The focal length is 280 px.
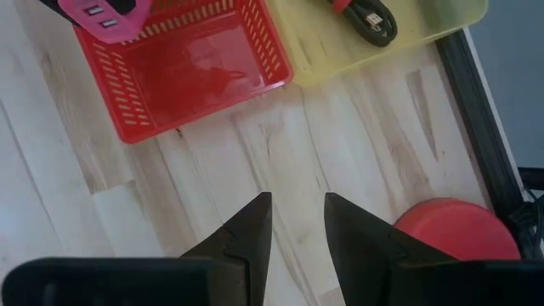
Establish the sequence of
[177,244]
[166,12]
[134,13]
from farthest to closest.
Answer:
[177,244], [166,12], [134,13]

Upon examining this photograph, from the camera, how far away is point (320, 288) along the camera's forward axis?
29.1 cm

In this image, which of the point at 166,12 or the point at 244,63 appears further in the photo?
the point at 244,63

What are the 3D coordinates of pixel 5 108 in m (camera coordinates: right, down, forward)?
(-0.257, -0.045, 0.262)

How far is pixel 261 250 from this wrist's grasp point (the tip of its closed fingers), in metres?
0.039

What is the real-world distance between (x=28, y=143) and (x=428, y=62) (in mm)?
426

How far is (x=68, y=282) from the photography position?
3.6cm

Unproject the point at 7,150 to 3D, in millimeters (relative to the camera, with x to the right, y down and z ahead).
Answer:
(-254, -5, 261)

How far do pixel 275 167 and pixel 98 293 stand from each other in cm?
25.4

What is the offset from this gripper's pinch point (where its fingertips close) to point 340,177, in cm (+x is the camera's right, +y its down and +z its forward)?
(6.1, 0.5, 18.8)

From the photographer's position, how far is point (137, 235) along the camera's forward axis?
0.272 metres

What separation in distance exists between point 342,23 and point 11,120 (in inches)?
13.69

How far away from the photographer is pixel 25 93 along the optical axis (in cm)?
26.5

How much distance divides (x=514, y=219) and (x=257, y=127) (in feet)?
0.954

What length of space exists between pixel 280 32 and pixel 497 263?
29.3 cm

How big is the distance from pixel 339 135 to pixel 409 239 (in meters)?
0.237

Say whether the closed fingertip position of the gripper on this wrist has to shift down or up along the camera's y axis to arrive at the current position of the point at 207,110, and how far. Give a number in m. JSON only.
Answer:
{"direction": "up", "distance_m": 0.056}

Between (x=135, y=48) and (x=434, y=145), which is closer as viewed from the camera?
(x=135, y=48)

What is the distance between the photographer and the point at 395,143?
12.01 inches

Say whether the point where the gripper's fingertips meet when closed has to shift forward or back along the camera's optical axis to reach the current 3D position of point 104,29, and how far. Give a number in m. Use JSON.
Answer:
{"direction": "forward", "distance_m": 0.046}

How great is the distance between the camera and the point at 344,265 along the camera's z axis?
0.278 ft

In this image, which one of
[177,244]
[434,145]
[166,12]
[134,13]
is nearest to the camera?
[134,13]

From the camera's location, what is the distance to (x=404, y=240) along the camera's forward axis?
68mm

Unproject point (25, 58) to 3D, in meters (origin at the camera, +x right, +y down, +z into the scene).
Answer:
(-0.240, -0.094, 0.266)

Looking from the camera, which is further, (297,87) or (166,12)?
(297,87)

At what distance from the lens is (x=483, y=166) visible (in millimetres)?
310

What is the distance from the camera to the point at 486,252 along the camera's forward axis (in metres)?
0.283
